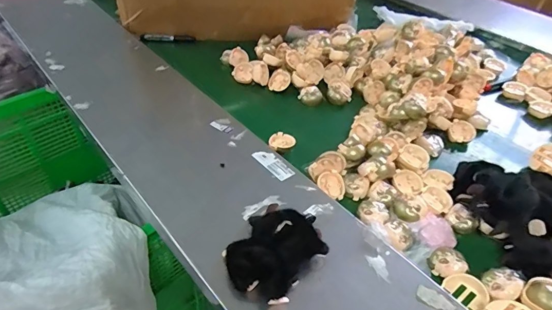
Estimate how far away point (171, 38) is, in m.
1.008
